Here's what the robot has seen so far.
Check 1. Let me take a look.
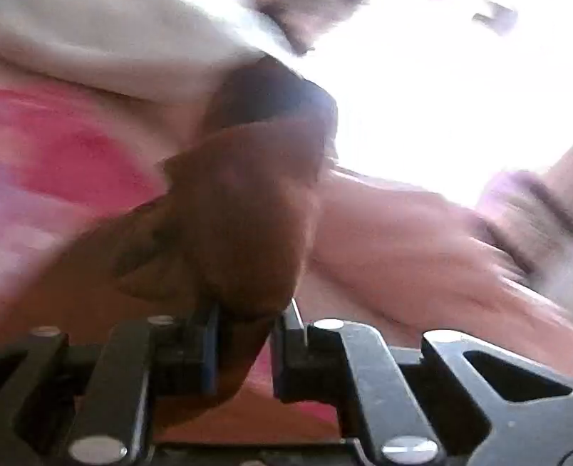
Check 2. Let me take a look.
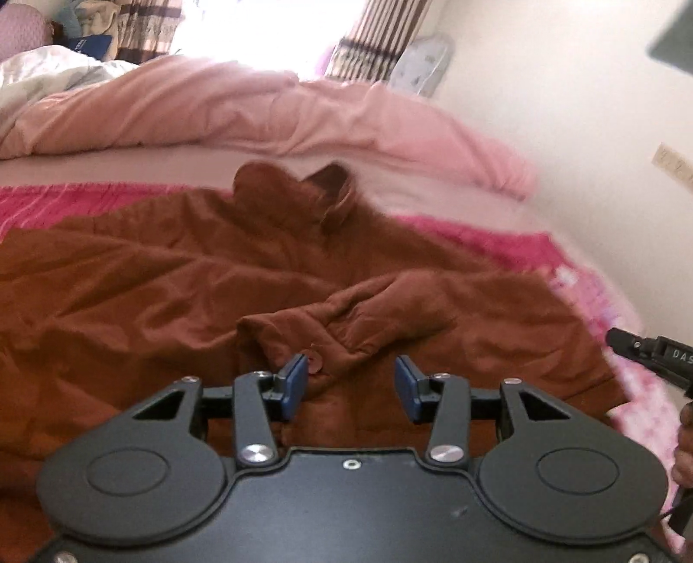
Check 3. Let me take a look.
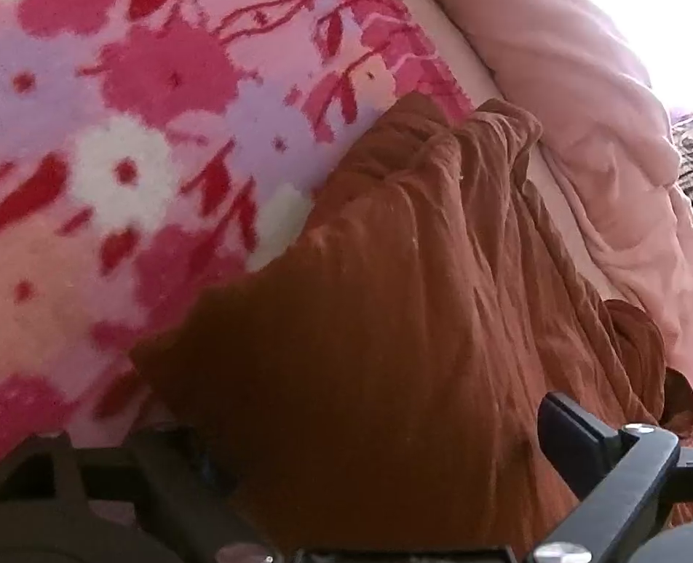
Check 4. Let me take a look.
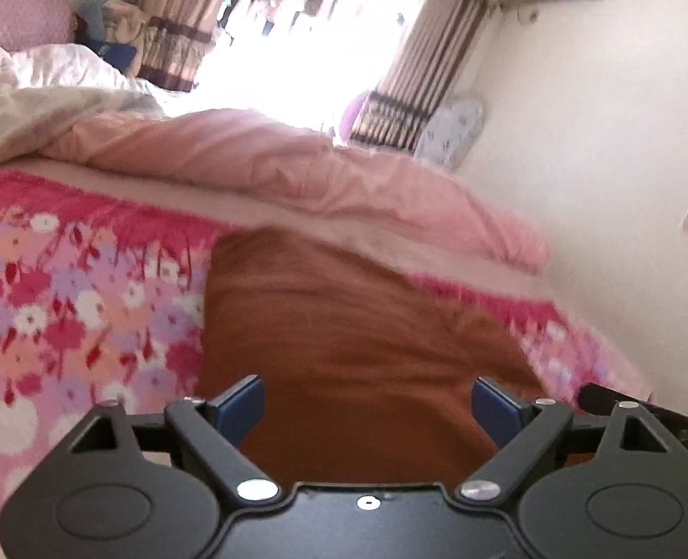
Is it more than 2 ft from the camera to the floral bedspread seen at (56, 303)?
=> No.
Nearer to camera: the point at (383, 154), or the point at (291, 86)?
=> The point at (383, 154) is nearer the lens.
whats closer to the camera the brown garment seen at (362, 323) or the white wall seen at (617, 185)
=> The brown garment, I think.
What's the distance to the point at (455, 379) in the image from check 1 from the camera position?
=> Roughly 0.3 ft from the viewpoint.
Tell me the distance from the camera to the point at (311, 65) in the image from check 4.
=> The camera is 8.8 ft from the point at (311, 65) in the image from check 4.
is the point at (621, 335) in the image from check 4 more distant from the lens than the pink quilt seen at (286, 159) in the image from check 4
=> Yes.
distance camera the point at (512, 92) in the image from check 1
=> Estimated at 9.2 ft.
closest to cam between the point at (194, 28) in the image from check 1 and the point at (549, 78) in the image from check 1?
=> the point at (194, 28) in the image from check 1
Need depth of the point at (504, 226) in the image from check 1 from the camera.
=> 8.2 ft from the camera.
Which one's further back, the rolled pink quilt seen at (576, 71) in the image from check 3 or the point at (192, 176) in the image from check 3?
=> I think the rolled pink quilt seen at (576, 71) in the image from check 3.
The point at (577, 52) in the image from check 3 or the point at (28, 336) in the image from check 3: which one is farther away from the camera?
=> My answer is the point at (577, 52) in the image from check 3.
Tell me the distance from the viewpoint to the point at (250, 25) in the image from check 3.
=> That's 0.7 ft.
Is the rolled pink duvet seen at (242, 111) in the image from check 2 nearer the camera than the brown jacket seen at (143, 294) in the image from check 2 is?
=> No.
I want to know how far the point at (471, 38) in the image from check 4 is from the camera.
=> Its depth is about 7.5 ft.
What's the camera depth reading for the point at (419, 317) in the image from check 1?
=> That's 2.4 ft.
